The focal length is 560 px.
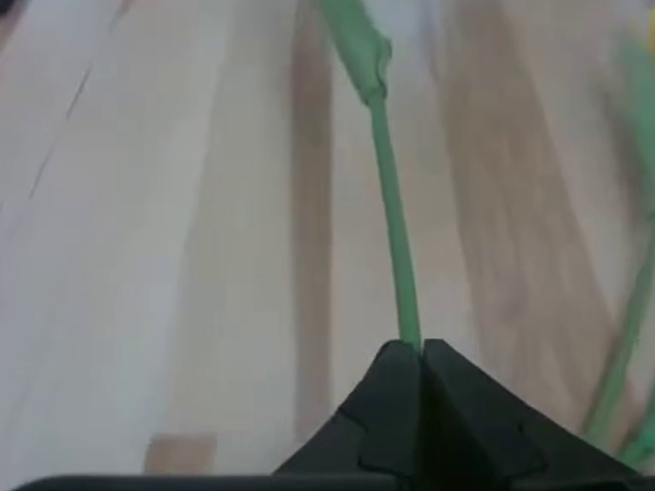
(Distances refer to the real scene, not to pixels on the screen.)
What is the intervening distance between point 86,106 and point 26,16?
0.06 metres

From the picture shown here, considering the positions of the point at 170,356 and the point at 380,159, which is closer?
the point at 170,356

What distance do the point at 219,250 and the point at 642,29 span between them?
25.4 centimetres

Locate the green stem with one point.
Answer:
(409, 322)

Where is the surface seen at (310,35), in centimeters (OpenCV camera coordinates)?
(-0.7, -8.9, 23.8)

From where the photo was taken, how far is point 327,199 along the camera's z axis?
185 millimetres

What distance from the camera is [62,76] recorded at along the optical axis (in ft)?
0.67

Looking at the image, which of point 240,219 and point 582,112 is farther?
point 582,112

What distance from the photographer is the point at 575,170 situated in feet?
0.69

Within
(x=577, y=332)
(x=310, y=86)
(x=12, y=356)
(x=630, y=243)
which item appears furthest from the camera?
(x=310, y=86)

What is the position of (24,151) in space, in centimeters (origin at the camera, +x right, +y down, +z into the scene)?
(-9.5, -2.9, 18.1)

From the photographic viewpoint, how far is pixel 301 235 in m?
0.17

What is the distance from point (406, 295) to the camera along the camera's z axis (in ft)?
0.54

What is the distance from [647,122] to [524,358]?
0.14 metres

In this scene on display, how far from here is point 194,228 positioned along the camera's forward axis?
17.1 cm

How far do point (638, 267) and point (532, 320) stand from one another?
5.0cm

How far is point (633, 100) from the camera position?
241 millimetres

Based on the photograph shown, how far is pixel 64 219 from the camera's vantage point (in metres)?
0.17
